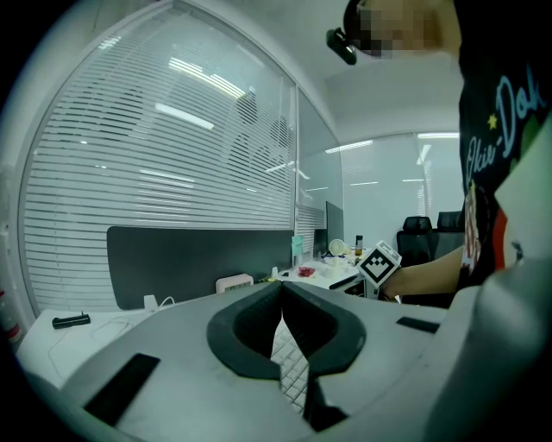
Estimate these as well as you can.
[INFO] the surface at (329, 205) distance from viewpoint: 0.95 m
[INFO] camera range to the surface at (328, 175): 1.42 m
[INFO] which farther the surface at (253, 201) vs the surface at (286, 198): the surface at (286, 198)
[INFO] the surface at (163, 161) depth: 0.33 m
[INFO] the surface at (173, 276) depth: 0.31 m
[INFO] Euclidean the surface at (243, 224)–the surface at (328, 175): 1.23 m
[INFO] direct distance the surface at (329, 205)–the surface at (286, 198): 0.35 m
